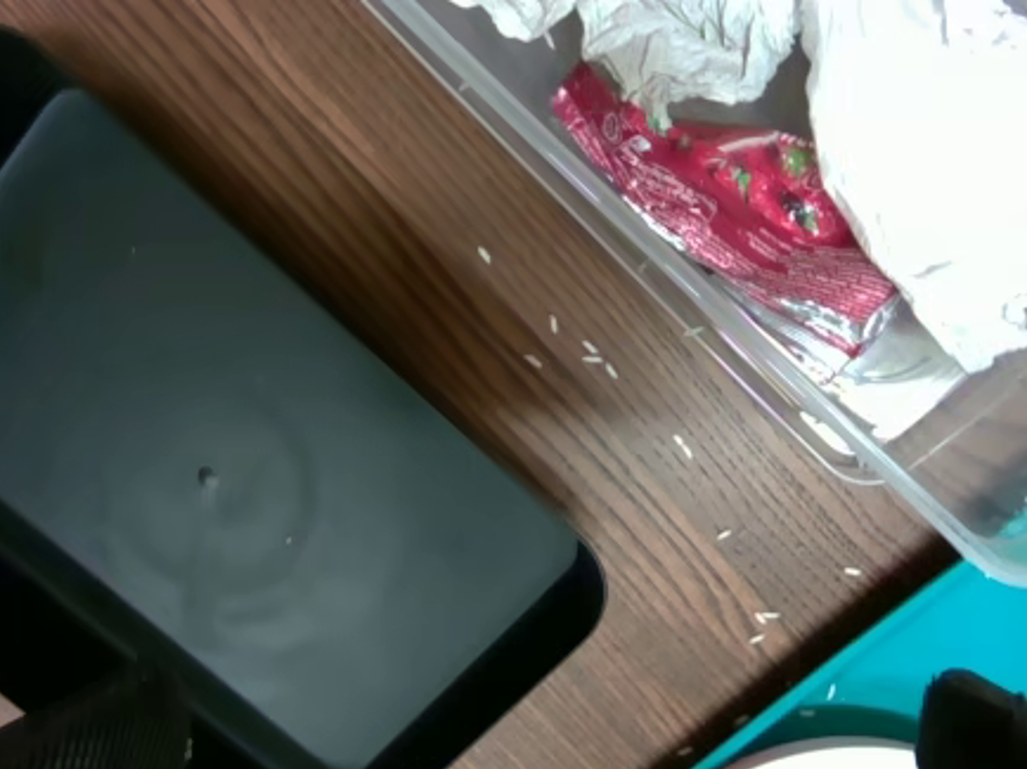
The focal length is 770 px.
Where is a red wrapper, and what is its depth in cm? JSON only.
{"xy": [720, 185], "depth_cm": 23.5}
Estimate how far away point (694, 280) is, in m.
0.261
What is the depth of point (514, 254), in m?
0.273
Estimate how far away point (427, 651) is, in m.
0.305
